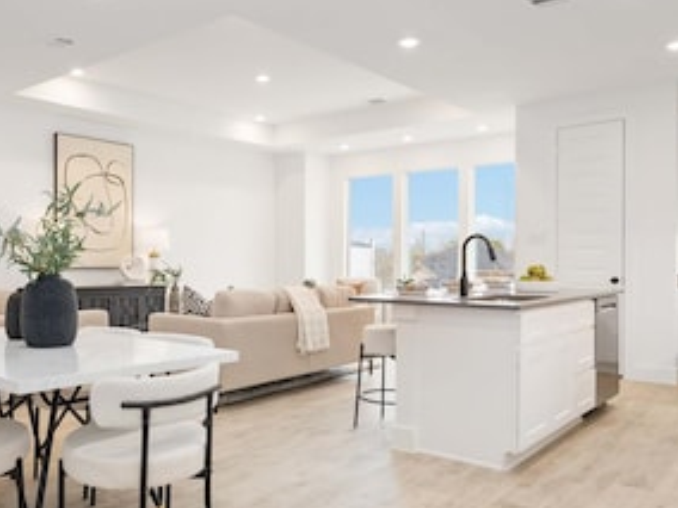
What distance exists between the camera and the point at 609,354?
4790 mm

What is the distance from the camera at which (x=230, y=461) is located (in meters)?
3.57

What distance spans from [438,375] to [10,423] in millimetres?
2292

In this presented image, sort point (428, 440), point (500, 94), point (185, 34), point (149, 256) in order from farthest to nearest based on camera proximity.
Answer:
1. point (149, 256)
2. point (500, 94)
3. point (185, 34)
4. point (428, 440)

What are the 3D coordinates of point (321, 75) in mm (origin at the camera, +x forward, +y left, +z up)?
(7010, 216, 1896)

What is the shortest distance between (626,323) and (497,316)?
359cm

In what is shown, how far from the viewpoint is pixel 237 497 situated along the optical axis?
9.96 feet

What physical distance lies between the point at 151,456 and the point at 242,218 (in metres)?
7.76

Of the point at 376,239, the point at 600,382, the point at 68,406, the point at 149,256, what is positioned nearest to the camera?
the point at 68,406

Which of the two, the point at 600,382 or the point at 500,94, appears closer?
the point at 600,382

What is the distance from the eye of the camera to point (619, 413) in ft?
16.3

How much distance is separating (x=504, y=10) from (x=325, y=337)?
2.87 m

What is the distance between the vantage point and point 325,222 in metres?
10.6

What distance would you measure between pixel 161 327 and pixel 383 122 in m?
4.54

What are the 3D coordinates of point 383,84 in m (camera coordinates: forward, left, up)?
(7.54, -0.47, 1.92)

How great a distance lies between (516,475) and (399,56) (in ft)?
11.5

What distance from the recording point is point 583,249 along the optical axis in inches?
269

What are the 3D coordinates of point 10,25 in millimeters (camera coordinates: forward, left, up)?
(4596, 2380, 1650)

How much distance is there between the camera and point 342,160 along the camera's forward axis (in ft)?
34.6

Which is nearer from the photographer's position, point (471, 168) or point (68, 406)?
point (68, 406)

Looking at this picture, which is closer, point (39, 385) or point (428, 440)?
point (39, 385)

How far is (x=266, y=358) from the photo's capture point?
5129 millimetres

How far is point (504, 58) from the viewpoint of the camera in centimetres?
560
